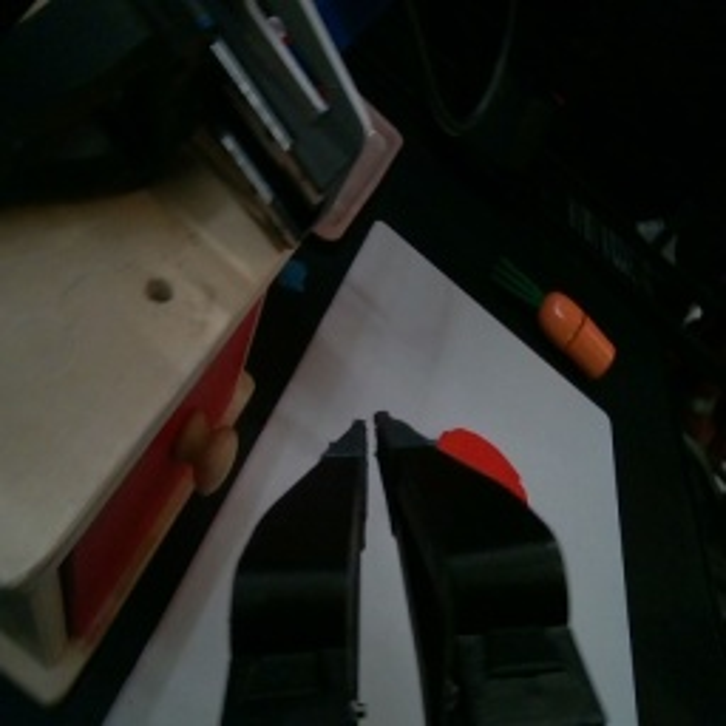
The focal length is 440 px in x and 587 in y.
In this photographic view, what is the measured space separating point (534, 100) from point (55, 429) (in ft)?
1.56

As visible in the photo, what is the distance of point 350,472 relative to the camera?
0.10 meters

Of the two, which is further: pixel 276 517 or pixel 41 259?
pixel 41 259

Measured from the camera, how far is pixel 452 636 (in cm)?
7.2

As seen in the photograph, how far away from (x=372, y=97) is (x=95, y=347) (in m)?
0.45

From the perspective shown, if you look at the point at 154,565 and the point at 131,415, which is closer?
the point at 131,415

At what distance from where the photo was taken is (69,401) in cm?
11.7

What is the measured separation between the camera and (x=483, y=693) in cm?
6.6

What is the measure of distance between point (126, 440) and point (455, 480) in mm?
88

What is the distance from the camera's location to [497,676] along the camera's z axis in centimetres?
6.7

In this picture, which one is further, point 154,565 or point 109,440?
point 154,565

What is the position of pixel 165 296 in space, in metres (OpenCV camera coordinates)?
(-0.067, -0.018, 0.147)

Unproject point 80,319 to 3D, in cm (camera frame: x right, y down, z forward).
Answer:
(-8.3, -1.1, 12.8)

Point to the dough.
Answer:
[477, 463]

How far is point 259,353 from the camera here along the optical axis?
0.28 meters

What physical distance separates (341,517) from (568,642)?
0.04 m

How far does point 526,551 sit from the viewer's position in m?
0.07

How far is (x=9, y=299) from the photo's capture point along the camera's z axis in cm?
12.1
